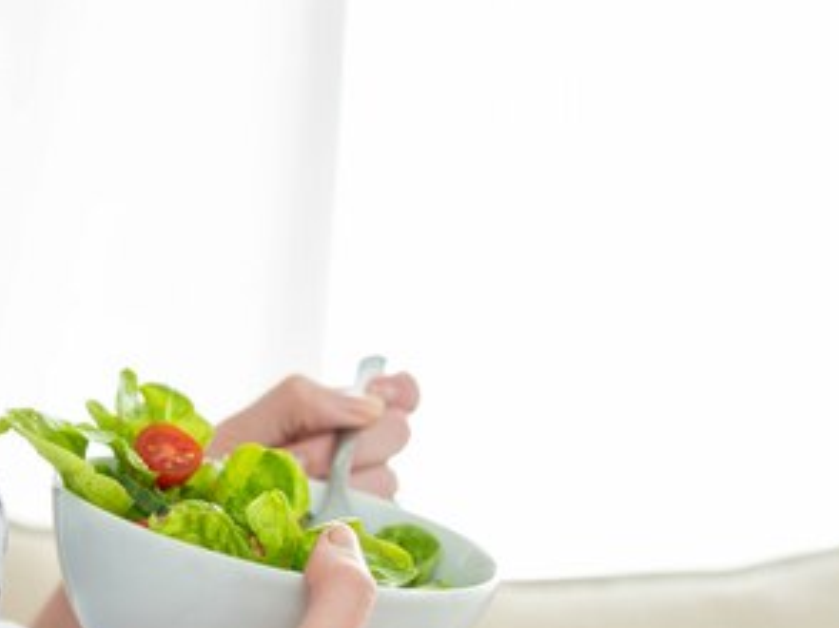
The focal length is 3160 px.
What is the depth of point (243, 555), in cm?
130.0
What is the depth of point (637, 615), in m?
1.729
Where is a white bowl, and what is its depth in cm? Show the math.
Location: (246, 615)
Opposite edges: (75, 609), (475, 620)
Size in pixels = √((475 - 75)² + (620 - 609)²) = 400 px
Real size ≈ 16.3 cm
Distance from the camera = focal length · real size / size in pixels = 3160 · 16.3 / 400 = 128.8 cm
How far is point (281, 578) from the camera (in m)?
1.267
